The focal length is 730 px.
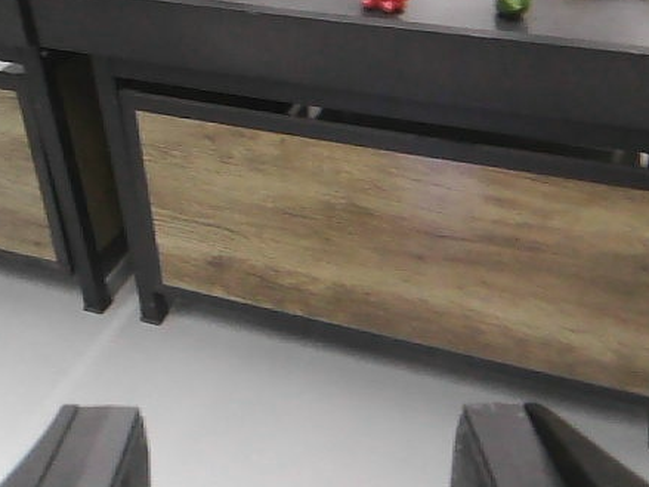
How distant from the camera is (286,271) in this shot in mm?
1362

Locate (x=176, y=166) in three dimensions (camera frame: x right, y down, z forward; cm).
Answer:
(-26.4, -13.8, 129.8)

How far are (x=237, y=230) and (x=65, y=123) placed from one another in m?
0.372

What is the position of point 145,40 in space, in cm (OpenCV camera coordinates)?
(-26.6, -30.2, 108.8)

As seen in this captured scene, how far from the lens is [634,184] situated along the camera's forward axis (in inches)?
42.11

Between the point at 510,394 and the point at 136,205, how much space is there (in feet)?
2.611

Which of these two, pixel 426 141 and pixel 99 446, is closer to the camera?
pixel 99 446

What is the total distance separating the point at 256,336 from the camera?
5.083 feet

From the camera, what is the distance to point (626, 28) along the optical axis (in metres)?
1.144

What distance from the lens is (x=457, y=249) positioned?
121.9 cm

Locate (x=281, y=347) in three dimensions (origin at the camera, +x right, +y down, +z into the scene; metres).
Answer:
(-0.090, 0.218, 1.527)

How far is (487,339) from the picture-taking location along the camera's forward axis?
130.9 cm

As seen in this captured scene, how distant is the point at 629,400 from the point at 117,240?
1.067 metres

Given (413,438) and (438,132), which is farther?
(413,438)

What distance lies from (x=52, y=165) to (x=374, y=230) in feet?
2.072

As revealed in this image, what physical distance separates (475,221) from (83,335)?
0.874 meters

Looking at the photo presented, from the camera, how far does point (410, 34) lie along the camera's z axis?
0.964 metres

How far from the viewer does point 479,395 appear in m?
1.384

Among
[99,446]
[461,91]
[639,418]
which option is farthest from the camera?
[639,418]

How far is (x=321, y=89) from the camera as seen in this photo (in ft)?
3.553

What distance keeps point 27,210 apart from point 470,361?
928mm

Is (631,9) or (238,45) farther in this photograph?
(631,9)

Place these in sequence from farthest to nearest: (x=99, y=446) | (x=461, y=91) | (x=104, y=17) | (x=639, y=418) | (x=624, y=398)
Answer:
1. (x=639, y=418)
2. (x=624, y=398)
3. (x=104, y=17)
4. (x=461, y=91)
5. (x=99, y=446)
